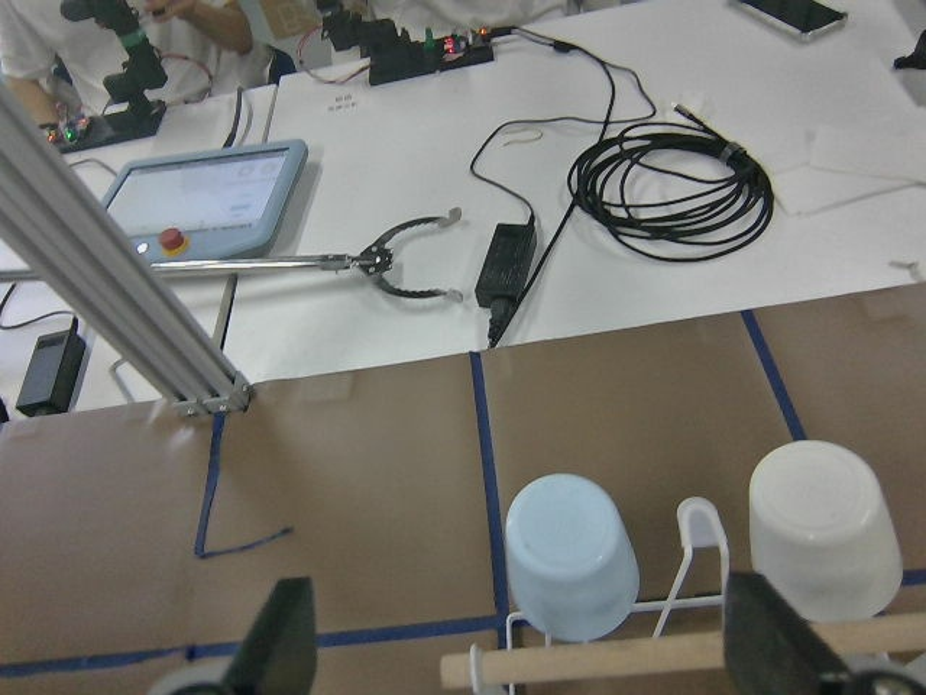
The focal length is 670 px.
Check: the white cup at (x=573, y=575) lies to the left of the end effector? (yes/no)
no
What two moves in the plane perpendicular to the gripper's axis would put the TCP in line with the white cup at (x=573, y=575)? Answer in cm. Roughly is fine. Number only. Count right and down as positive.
[4, 7]
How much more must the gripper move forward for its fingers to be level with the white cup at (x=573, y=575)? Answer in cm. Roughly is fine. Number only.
15
